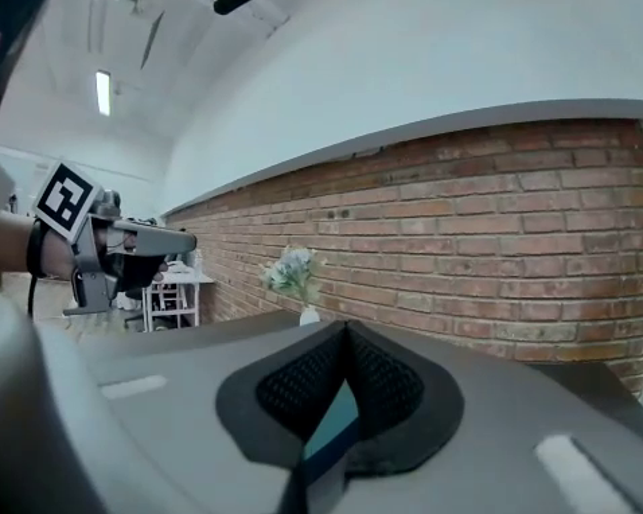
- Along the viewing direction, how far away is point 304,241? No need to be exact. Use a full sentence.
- The camera's distance to point 304,241 comes out to 924 mm.
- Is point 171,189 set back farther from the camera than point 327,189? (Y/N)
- Y
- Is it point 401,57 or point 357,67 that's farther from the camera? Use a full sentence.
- Depth comparison of point 401,57 and point 357,67: the farther is point 357,67.
